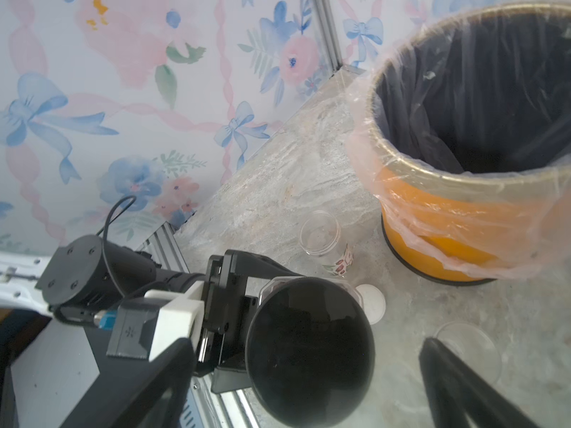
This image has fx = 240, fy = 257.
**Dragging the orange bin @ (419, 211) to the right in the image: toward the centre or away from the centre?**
away from the centre

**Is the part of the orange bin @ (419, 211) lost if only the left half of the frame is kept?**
yes

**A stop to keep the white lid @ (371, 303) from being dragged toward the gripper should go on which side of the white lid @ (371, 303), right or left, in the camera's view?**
left

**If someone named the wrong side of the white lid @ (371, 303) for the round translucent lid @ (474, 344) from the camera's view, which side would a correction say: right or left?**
right

